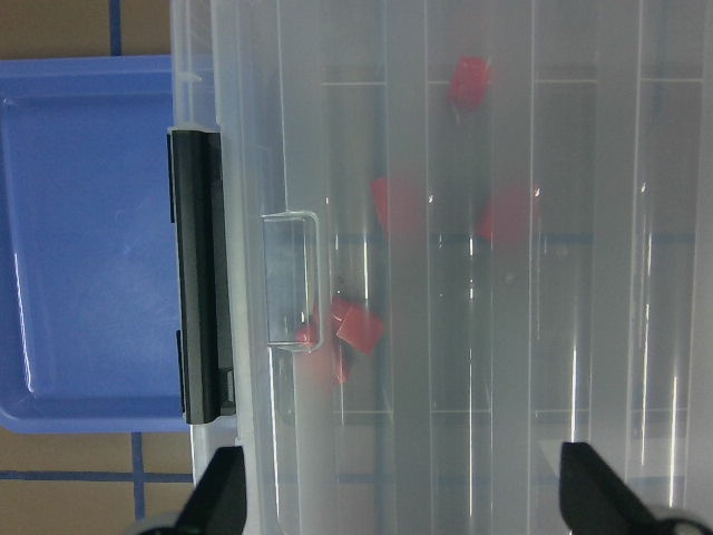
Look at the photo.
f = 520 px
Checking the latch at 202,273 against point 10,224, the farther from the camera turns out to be point 10,224.
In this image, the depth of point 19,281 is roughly 48 cm.
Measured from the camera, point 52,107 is 46 cm away.
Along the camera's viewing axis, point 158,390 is 49 cm out.
